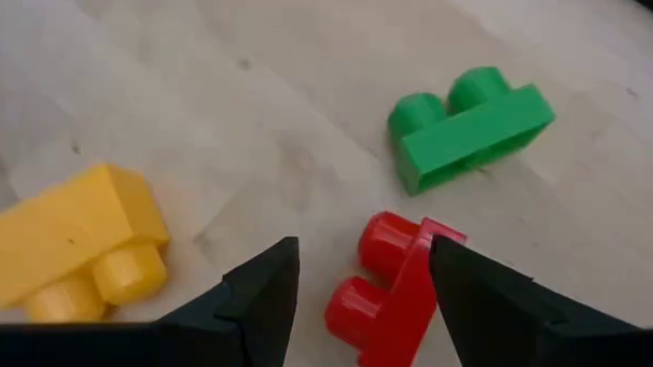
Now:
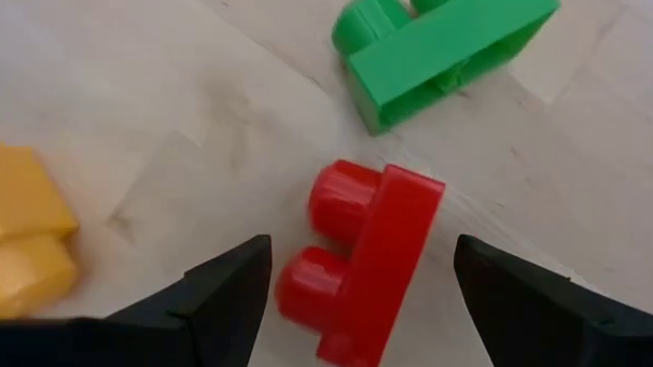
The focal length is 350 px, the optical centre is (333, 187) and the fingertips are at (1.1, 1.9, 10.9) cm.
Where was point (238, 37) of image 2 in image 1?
[314, 114]
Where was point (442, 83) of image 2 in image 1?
[468, 162]
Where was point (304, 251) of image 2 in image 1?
[351, 280]
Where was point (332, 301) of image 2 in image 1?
[372, 323]
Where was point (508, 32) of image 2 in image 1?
[520, 132]
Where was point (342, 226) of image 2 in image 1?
[385, 263]
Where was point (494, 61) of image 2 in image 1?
[509, 150]
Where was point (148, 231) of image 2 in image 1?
[224, 252]
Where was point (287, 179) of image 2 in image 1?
[341, 222]
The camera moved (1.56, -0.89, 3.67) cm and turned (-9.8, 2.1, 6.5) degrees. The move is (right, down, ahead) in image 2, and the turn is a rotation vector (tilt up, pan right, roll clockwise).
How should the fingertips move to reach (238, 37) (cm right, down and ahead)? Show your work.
Same point in image 1: (314, 114)
Lens distortion: small
Without the rotation = (314, 114) rotated by (9.8, -2.1, -6.5) degrees = (288, 52)
Disparity in x = 288 − 238 = 50 px
Pixels from centre = 288 − 333 = -45 px
Depth = (focal length × move right − pixels from centre × move ahead) / disparity = (350 × 1.56 − (-45) × 3.67) / 50 = (546 − (-165.15)) / 50 = 711.15 / 50 = 14.2 cm
Right of the camera = (x − centre x) × depth / focal length = (238 − 333) × 14.2 / 350 = -3.9 cm
Down from the camera = (y − centre y) × depth / focal length = (37 − 187) × 14.2 / 350 = -6.1 cm
From the fingertips = (right, down, depth) − fingertips = (-3.9, -6.1, 14.2) − (1.1, 1.9, 10.9) = (-5.0, -8.0, 3.3) cm
Between the fingers? no
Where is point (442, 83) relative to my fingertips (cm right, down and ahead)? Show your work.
Same point in image 1: (468, 162)
Lens distortion: small
Without the rotation = (468, 162) rotated by (9.8, -2.1, -6.5) degrees = (450, 86)
Disparity in x = 450 − 442 = 8 px, too small to triangulate
Estimated depth ≈ 12.3 cm
Right of the camera = (x − centre x) × depth / focal length = (442 − 333) × 12.3 / 350 = 3.8 cm
Down from the camera = (y − centre y) × depth / focal length = (83 − 187) × 12.3 / 350 = -3.7 cm
From the fingertips = (right, down, depth) − fingertips = (3.8, -3.7, 12.3) − (1.1, 1.9, 10.9) = (2.7, -5.6, 1.4) cm
Between the fingers? no
